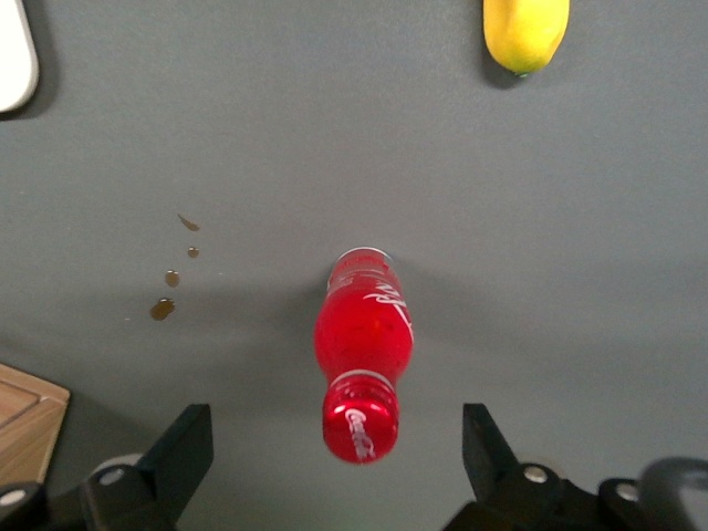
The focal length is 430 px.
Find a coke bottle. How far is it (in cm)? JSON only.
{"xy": [362, 326], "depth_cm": 19.2}
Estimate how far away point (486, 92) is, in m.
0.292
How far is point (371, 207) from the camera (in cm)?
31.1
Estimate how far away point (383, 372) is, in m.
0.169
